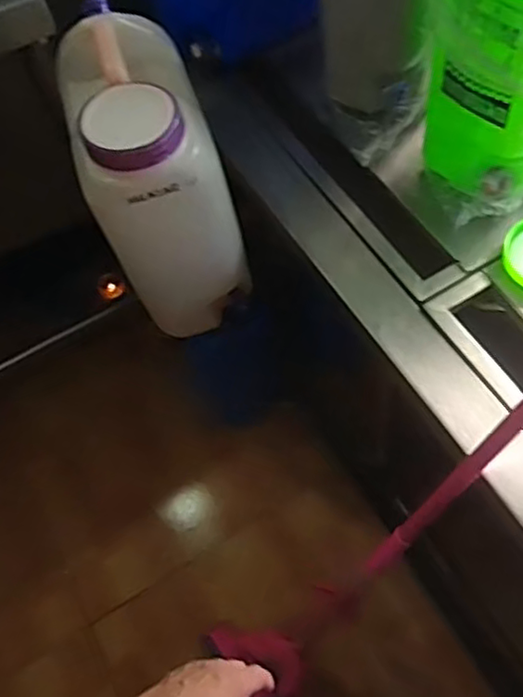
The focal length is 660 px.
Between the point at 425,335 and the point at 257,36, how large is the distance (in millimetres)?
680

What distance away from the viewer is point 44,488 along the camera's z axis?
1.76m

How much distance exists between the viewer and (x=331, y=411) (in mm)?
1415

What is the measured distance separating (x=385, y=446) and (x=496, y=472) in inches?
23.49

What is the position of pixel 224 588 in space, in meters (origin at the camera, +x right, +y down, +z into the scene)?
(-0.066, 0.511, 1.417)

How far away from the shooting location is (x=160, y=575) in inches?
56.33

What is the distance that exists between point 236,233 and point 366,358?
1.561ft

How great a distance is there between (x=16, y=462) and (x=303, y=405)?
29.40 inches

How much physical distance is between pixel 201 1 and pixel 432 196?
518 millimetres

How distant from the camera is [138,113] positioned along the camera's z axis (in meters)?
0.82

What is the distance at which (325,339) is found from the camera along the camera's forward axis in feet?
4.68

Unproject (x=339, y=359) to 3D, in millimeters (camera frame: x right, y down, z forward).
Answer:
(178, 24, 1402)

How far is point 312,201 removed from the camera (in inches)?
39.42

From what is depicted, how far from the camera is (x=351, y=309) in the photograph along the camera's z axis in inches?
36.45

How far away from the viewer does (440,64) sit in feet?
2.75

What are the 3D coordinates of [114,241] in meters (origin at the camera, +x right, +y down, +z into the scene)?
(-0.197, -0.150, 0.974)

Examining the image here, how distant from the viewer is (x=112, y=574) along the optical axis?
1.44 metres

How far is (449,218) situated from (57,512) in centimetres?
129.9
